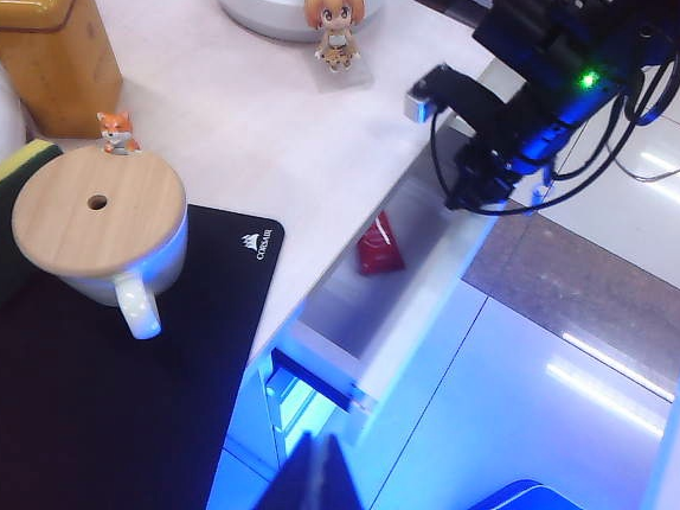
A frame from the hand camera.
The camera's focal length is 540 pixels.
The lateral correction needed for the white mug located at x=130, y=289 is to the left.
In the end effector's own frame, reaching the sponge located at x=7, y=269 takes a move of 24.9cm left, 13.1cm down and 25.1cm forward.
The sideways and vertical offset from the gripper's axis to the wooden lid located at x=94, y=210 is 17.1cm left and 8.0cm down.
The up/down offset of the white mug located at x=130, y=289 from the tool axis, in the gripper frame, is 11.7cm down.
